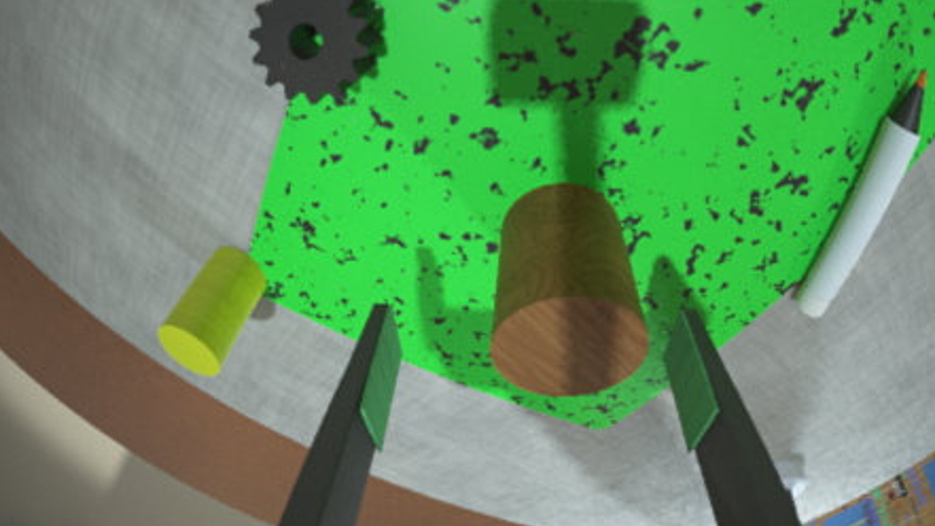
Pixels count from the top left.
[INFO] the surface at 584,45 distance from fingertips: 9.3 centimeters.
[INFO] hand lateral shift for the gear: Left: 7.4 centimeters.
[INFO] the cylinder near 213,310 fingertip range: 13.6 centimeters.
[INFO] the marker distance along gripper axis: 2.9 centimeters.
